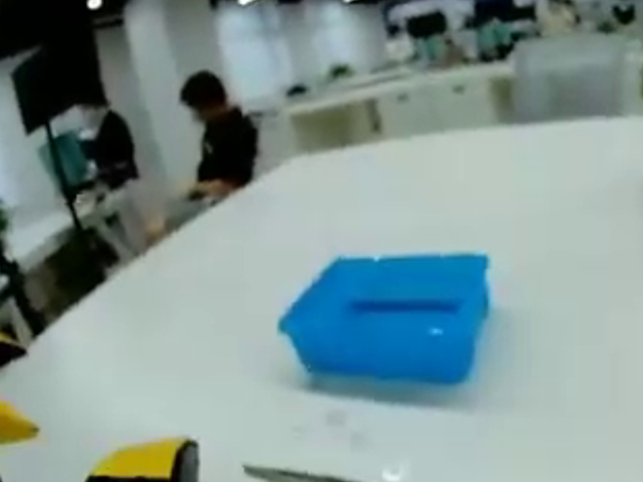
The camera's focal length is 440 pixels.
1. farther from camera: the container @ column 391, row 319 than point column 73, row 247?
no
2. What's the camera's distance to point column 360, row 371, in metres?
0.36
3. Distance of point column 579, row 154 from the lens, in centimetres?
68
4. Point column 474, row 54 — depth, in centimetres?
449
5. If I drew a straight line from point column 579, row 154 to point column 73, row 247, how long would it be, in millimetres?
2399
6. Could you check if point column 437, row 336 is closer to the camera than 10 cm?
no
